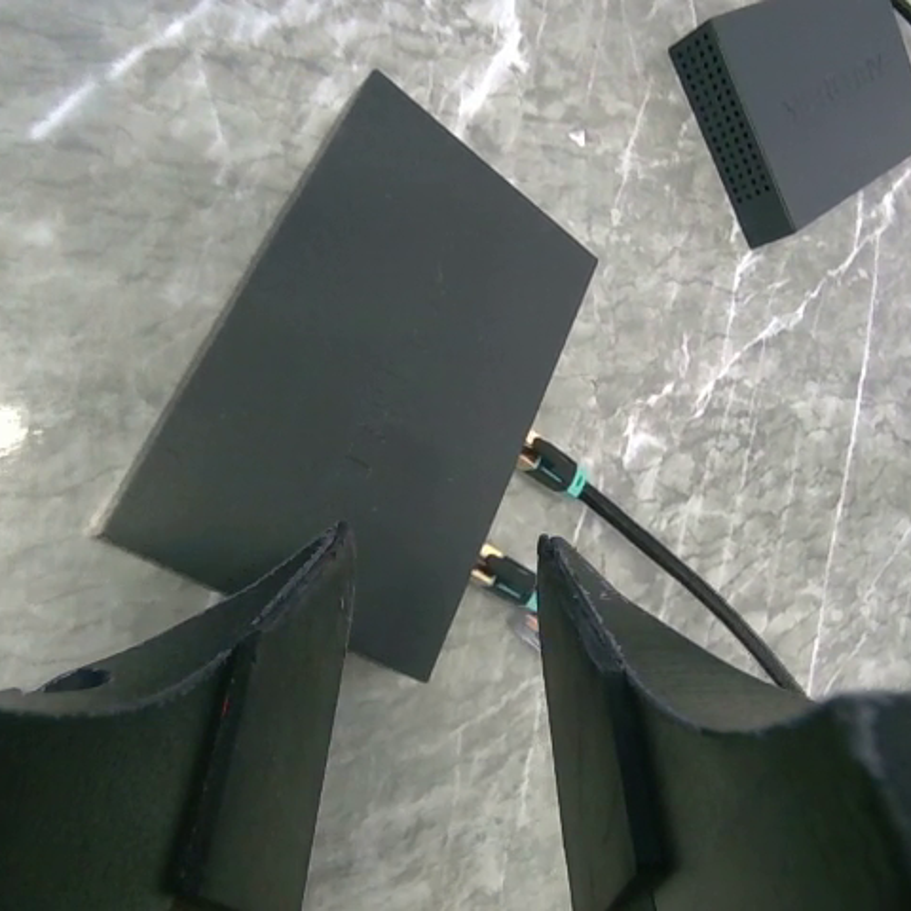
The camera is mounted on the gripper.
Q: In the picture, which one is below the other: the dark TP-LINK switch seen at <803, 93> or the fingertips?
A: the fingertips
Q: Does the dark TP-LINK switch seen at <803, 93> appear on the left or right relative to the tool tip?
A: right
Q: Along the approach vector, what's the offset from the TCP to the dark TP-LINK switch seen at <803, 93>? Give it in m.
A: 0.274
